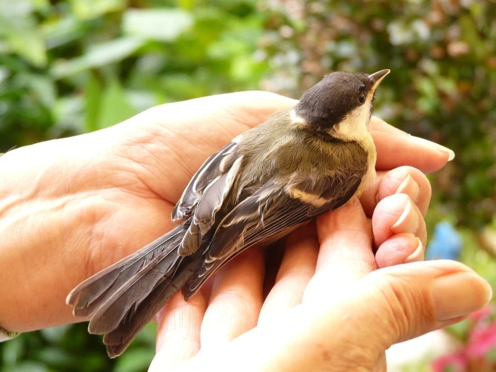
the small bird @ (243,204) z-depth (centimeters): 24.6
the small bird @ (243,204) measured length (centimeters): 12.3
